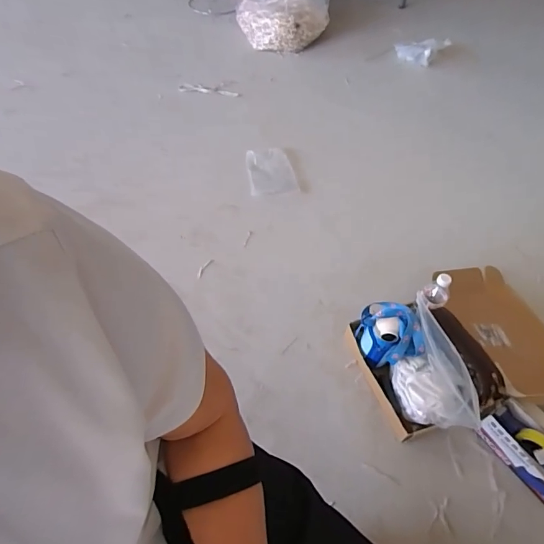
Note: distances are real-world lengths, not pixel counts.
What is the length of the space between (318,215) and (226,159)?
1.560ft

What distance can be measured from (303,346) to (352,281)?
0.29m

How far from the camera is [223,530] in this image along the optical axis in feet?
0.99

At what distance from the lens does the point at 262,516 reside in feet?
1.05

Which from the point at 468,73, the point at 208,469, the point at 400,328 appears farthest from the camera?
the point at 468,73

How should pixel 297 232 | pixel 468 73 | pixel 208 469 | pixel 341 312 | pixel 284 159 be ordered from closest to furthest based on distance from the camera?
pixel 208 469 → pixel 341 312 → pixel 297 232 → pixel 284 159 → pixel 468 73

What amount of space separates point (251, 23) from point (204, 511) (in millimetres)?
2353

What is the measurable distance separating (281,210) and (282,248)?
0.553 feet

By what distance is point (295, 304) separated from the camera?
1224mm

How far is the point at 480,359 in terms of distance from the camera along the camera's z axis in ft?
3.05

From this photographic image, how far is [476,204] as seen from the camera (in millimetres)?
1572

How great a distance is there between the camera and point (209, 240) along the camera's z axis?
4.359ft

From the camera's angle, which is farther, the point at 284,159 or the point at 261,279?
the point at 284,159

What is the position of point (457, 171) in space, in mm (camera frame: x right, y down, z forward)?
(782, -422, 1676)

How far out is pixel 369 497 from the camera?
2.875 feet

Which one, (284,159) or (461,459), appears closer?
(461,459)

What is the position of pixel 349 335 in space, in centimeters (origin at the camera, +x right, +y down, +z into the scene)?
(22.4, 18.4, 115.6)

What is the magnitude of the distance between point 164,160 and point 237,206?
0.43m

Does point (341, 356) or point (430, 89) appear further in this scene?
point (430, 89)

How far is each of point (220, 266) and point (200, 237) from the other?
0.430ft

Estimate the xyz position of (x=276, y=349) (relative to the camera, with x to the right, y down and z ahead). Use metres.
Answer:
(0.011, 0.217, 1.109)

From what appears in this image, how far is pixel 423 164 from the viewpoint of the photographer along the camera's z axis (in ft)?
5.55

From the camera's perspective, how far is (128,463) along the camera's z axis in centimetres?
19.2
